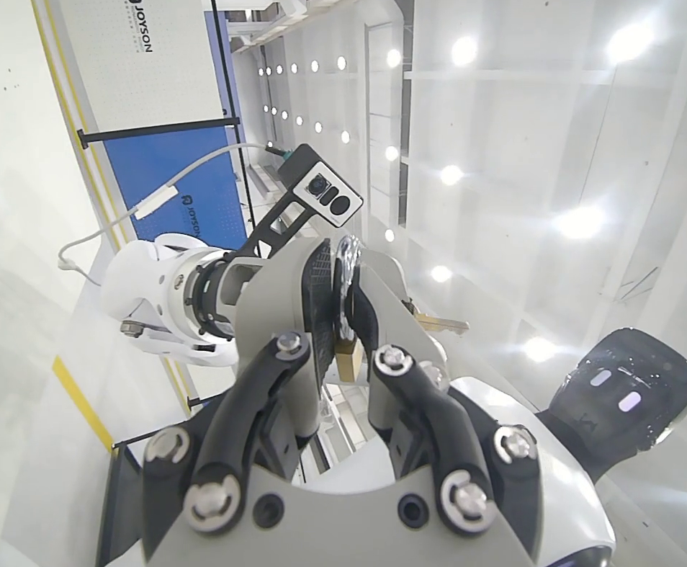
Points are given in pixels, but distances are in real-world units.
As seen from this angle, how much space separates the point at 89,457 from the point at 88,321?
2.547 ft

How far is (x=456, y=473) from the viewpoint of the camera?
2.54 inches

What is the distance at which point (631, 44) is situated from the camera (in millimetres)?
2857

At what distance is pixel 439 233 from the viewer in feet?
17.672

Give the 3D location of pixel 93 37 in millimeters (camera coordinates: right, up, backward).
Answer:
(-1677, 1641, -2148)

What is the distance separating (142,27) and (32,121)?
2577 millimetres

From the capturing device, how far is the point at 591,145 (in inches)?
133.48

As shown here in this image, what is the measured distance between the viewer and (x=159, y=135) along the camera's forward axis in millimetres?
2606

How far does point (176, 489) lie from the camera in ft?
0.219

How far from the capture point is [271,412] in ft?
0.269

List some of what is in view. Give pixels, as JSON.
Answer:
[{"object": "silver shackle", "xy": [348, 251]}, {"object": "key", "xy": [447, 324]}]

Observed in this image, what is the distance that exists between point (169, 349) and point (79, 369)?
1.967m

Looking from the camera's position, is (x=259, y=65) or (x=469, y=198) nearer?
(x=469, y=198)

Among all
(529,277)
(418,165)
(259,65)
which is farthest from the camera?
(259,65)

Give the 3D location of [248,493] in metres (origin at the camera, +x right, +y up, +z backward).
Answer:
(-0.018, -0.039, -0.064)

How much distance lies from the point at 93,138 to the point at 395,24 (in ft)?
14.906

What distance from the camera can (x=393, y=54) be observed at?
5.089m

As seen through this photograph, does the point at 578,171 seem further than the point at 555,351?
No
